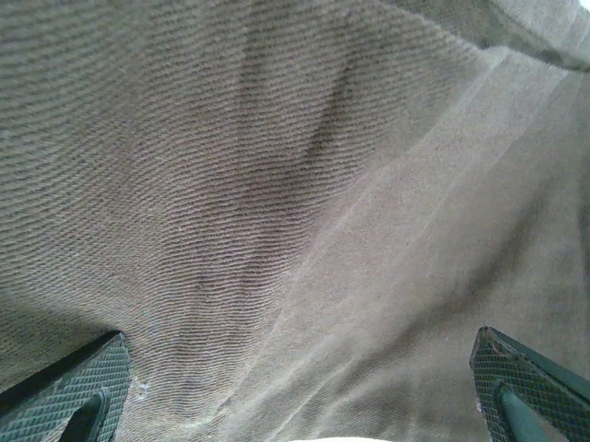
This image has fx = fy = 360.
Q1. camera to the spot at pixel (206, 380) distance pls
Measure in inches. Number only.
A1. 4.1

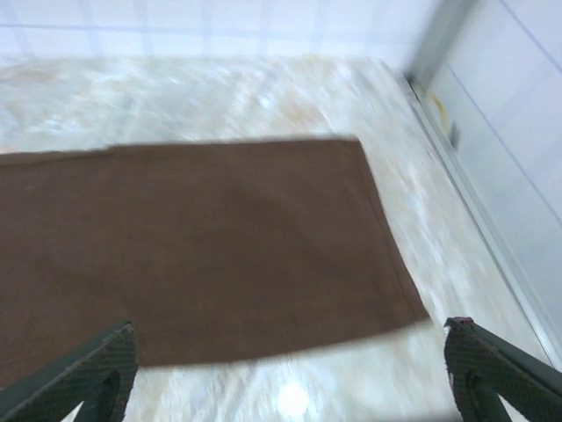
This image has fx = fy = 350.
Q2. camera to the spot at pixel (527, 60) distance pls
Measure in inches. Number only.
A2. 14.0

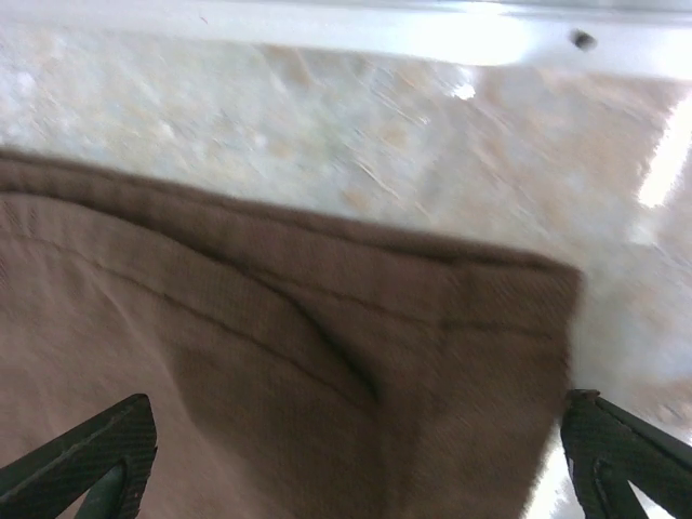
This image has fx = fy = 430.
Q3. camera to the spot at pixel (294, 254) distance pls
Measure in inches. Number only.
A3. 4.1

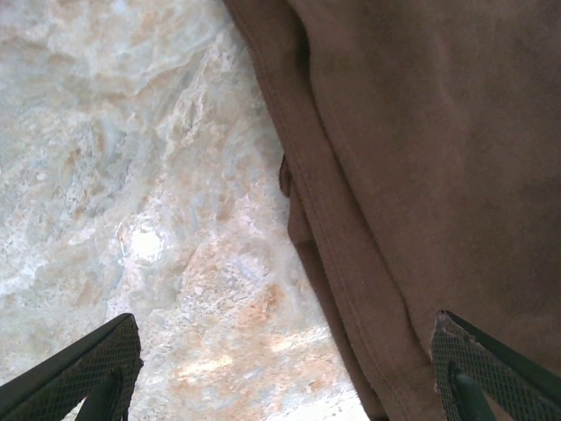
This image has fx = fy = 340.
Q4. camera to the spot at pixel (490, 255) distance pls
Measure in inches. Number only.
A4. 8.0

